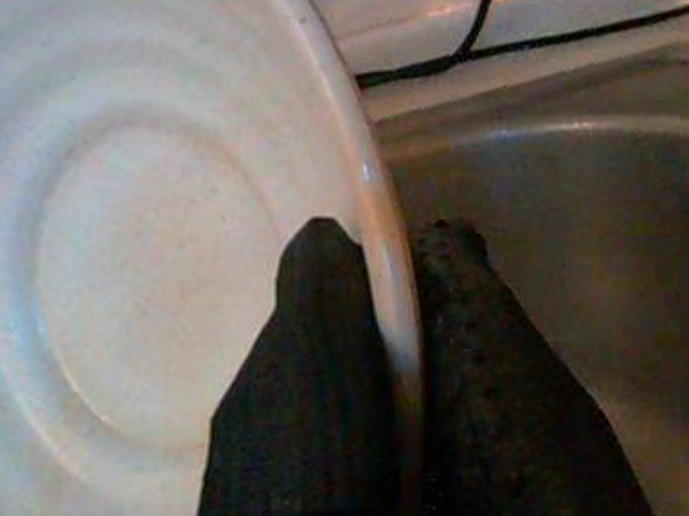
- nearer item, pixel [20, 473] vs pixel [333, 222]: pixel [333, 222]
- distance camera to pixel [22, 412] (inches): 6
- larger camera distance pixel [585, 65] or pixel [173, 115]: pixel [585, 65]
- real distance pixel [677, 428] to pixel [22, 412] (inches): 12
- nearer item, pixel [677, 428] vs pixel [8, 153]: pixel [8, 153]
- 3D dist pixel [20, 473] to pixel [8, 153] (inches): 3
